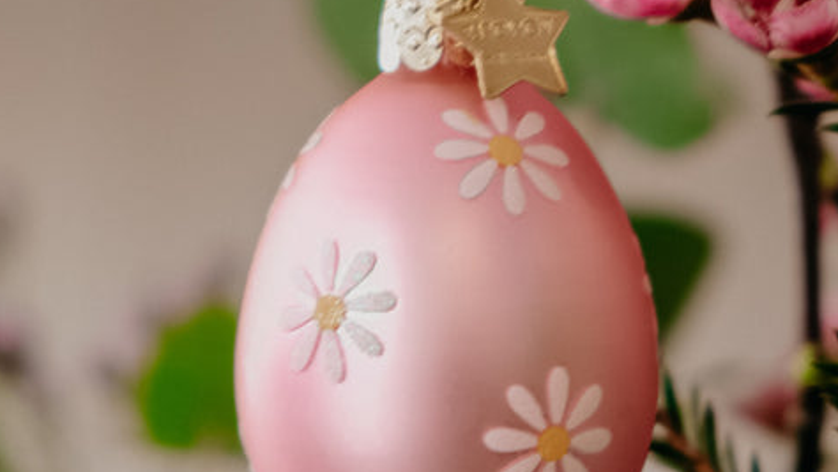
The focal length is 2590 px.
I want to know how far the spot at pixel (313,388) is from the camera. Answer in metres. 0.250 m
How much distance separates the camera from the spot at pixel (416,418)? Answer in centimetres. 24.5 cm
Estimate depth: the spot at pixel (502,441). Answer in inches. 9.6 in
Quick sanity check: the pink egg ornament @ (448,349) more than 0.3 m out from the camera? nope
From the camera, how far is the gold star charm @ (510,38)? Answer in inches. 10.1 in
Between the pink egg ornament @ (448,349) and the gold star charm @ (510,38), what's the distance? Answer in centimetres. 3.3 cm
